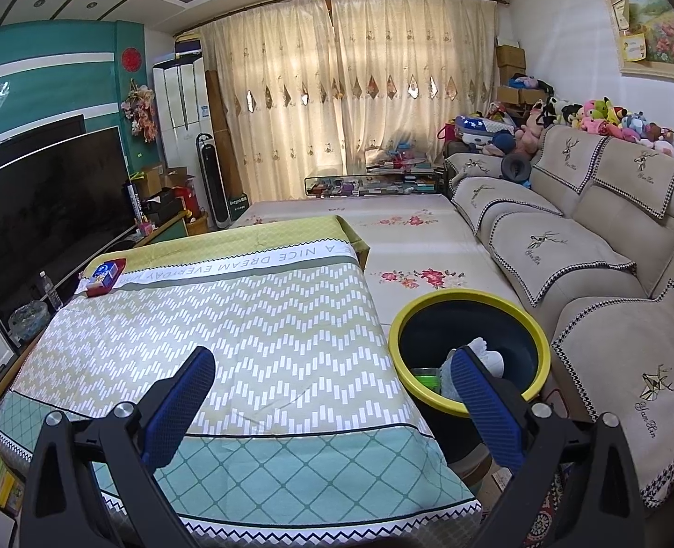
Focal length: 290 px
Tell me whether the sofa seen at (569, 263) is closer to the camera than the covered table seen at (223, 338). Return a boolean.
False

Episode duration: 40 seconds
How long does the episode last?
40 seconds

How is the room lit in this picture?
Soft daylight glows through the curtains, and the room is fairly evenly lit.

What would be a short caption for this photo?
Gripper in a cluttered living room

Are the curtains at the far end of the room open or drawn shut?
The curtains are drawn shut.

